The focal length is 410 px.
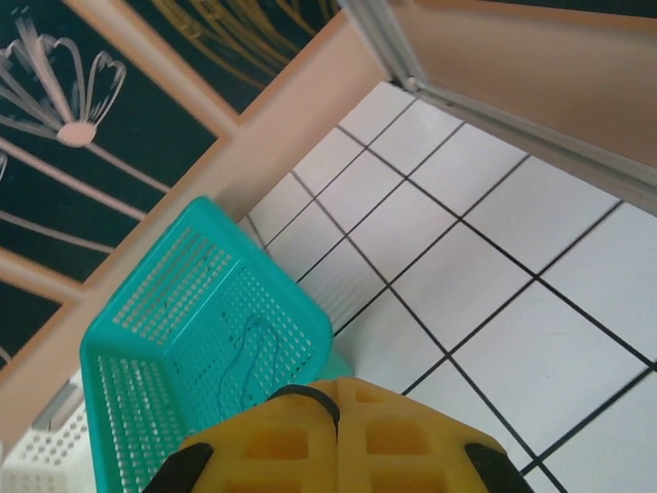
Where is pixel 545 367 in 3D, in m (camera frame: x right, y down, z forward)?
(0.164, 0.088, 0.304)

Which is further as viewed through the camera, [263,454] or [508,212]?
[508,212]

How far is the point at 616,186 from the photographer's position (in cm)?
34.1

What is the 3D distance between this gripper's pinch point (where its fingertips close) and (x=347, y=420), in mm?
23

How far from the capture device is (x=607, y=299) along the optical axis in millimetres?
302

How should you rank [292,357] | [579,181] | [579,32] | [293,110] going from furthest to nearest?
[293,110] → [292,357] → [579,181] → [579,32]

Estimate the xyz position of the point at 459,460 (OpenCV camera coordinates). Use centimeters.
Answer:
(1.9, 3.1, 5.9)

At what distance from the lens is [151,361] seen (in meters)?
0.56

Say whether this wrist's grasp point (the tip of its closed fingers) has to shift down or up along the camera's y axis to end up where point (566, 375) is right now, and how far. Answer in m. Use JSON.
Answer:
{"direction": "down", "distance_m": 0.057}

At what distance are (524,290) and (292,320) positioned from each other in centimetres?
25.1

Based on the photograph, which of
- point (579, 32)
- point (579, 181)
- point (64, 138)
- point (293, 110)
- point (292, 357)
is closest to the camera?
point (579, 32)

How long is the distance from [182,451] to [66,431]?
2.142 feet

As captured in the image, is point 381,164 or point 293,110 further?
point 293,110

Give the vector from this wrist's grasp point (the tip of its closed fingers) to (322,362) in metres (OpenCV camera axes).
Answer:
(-0.006, 0.047, 0.202)

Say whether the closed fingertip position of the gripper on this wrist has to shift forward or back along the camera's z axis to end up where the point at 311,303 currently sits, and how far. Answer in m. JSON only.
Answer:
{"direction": "forward", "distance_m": 0.234}

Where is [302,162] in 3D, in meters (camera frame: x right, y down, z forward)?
(-0.040, -0.137, 0.631)

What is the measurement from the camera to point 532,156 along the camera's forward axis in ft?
1.31

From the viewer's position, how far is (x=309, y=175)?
603 millimetres

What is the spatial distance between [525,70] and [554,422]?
33.4 centimetres

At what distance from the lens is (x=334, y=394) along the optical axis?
8.0 centimetres

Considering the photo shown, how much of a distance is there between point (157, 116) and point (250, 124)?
5.01 inches

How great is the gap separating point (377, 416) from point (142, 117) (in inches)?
21.95

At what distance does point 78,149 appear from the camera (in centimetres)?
51.4

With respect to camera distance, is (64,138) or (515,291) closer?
(515,291)

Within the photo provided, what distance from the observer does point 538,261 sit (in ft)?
1.14

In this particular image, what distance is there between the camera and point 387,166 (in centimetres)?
51.3

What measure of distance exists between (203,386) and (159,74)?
1.303 feet
